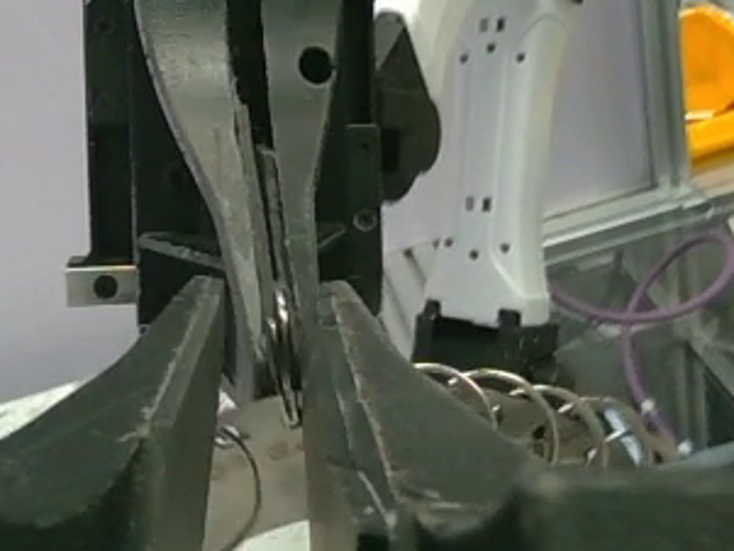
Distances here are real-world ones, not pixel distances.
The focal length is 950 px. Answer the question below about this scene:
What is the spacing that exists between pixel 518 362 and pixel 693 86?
61.5 cm

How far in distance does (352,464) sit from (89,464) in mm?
22

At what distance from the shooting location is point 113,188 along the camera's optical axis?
0.234m

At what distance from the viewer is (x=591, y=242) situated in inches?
34.62

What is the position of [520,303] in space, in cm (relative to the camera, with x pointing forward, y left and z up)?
(54.4, -8.5, -1.4)

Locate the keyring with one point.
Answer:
[286,347]

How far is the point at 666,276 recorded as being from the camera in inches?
32.11

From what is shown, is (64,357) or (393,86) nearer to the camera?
(393,86)

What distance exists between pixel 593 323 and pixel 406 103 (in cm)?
46.7

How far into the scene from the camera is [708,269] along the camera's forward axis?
80.9 centimetres

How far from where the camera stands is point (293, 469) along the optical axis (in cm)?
15.3

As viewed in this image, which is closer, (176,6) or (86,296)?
(176,6)

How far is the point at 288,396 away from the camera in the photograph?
0.156 meters

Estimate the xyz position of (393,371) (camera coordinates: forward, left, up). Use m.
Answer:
(0.105, -0.003, -0.010)

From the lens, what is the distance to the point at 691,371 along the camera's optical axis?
0.716 metres

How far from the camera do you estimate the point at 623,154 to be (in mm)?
900

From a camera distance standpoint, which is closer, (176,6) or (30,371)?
(176,6)

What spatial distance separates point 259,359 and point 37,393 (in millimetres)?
813
